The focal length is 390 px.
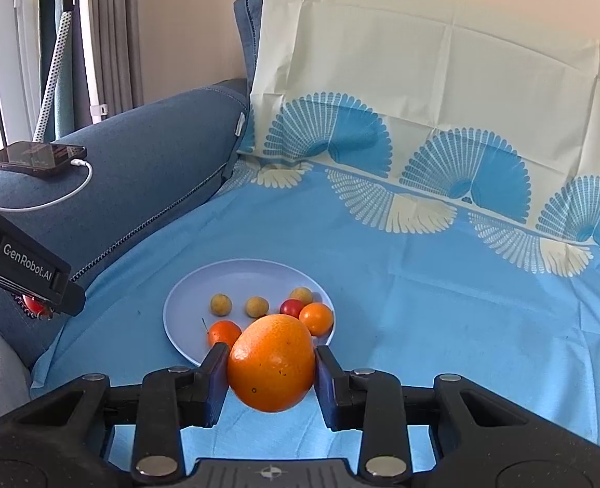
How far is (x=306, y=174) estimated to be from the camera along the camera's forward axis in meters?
0.763

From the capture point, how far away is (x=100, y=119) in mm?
874

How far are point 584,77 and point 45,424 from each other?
893 millimetres

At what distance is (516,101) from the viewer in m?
0.644

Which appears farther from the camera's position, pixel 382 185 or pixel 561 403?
pixel 382 185

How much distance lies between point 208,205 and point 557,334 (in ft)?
1.948

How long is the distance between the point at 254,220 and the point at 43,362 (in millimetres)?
402

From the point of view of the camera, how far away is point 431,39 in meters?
0.658

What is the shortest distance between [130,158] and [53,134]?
0.560 meters

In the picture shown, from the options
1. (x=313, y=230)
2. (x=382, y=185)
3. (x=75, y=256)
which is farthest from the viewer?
(x=382, y=185)

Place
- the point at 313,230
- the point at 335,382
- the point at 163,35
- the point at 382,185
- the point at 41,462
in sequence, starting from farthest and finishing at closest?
the point at 163,35, the point at 382,185, the point at 313,230, the point at 335,382, the point at 41,462

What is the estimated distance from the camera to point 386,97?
0.722 meters

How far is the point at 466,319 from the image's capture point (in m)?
0.492

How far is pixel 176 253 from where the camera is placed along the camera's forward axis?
1.850 feet

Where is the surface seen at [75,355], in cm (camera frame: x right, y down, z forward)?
(-25.7, 12.6, 38.1)

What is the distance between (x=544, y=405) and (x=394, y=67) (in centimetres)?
63.5

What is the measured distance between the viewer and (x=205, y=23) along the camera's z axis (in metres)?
0.952

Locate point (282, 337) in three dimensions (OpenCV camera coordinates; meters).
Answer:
(-0.006, 0.031, 0.126)

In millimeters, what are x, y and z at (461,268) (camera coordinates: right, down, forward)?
(259, 37, 587)

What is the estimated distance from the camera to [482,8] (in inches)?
23.74

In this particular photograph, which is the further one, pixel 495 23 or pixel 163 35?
pixel 163 35

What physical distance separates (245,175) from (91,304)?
44.4 centimetres

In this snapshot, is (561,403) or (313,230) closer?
(561,403)
